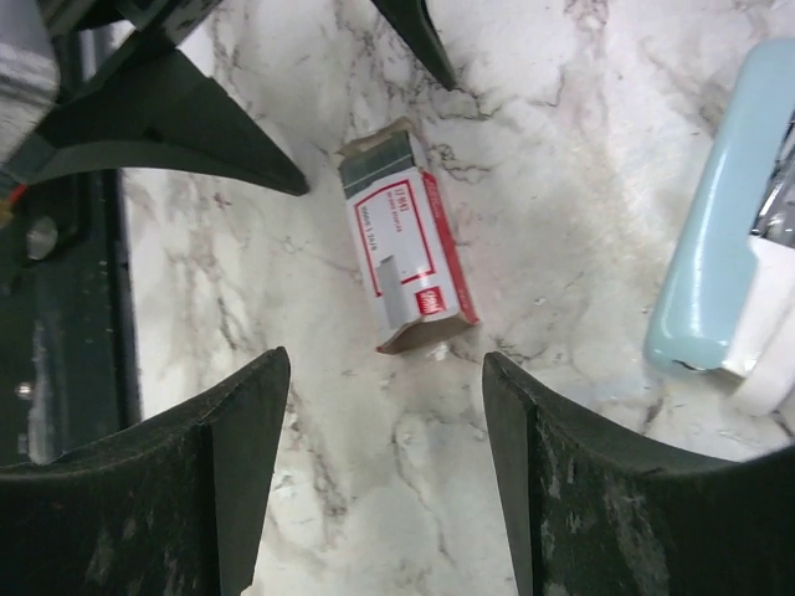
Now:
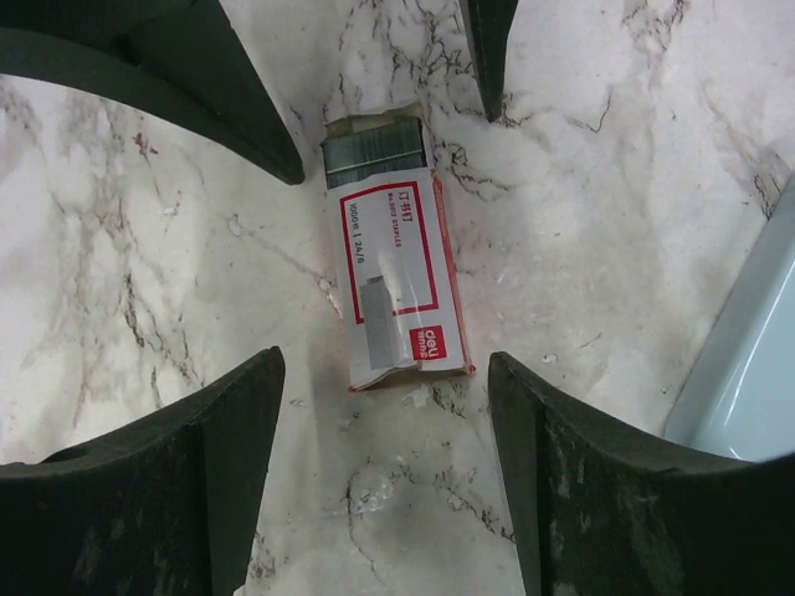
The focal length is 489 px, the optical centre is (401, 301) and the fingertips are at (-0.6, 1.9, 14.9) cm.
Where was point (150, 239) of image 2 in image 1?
[232, 268]
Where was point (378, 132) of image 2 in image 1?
[377, 148]
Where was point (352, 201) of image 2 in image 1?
[363, 205]
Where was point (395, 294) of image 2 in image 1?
[401, 268]
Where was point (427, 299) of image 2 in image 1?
[426, 267]
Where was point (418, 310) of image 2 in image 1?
[420, 277]
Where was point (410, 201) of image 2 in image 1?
[405, 195]
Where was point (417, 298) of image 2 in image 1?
[418, 268]
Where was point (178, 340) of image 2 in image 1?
[258, 340]
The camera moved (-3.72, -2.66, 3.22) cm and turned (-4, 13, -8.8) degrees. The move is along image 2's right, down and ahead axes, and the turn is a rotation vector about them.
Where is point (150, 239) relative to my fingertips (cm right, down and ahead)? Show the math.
Same point in image 1: (232, 268)
Lens distortion: small
With the camera's turn undone = (232, 268) rotated by (4, -13, 8.8) degrees = (104, 190)
Disparity in y = 190 − 239 = -49 px
Pixels from centre = 190 − 301 = -111 px
Depth = (focal length × move down − pixels from centre × move ahead) ÷ disparity = (489 × (-2.66) − (-111) × 3.22) ÷ (-49) = (-1300.74 − (-357.42)) ÷ (-49) = -943.32 ÷ (-49) = 19.3 cm
Right of the camera = (x − centre x) × depth ÷ focal length = (150 − 401) × 19.3 ÷ 489 = -9.9 cm
Down from the camera = (y − centre y) × depth ÷ focal length = (239 − 301) × 19.3 ÷ 489 = -2.4 cm
From the fingertips = (right, down, depth) − fingertips = (-9.9, -2.4, 19.3) − (-0.6, 1.9, 14.9) = (-9.3, -4.3, 4.4) cm
Between the fingers? no
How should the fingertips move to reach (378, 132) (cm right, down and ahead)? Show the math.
Same point in image 1: (377, 148)
Lens distortion: small
With the camera's turn undone = (377, 148) rotated by (4, -13, 8.8) degrees = (289, 93)
Disparity in x = 289 − 378 = -89 px
Pixels from centre = 289 − 401 = -112 px
Depth = (focal length × move right − pixels from centre × move ahead) ÷ disparity = (489 × (-3.72) − (-112) × 3.22) ÷ (-89) = (-1819.08 − (-360.64)) ÷ (-89) = -1458.44 ÷ (-89) = 16.4 cm
Right of the camera = (x − centre x) × depth ÷ focal length = (378 − 401) × 16.4 ÷ 489 = -0.8 cm
Down from the camera = (y − centre y) × depth ÷ focal length = (132 − 301) × 16.4 ÷ 489 = -5.7 cm
From the fingertips = (right, down, depth) − fingertips = (-0.8, -5.7, 16.4) − (-0.6, 1.9, 14.9) = (-0.2, -7.6, 1.5) cm
Between the fingers? no
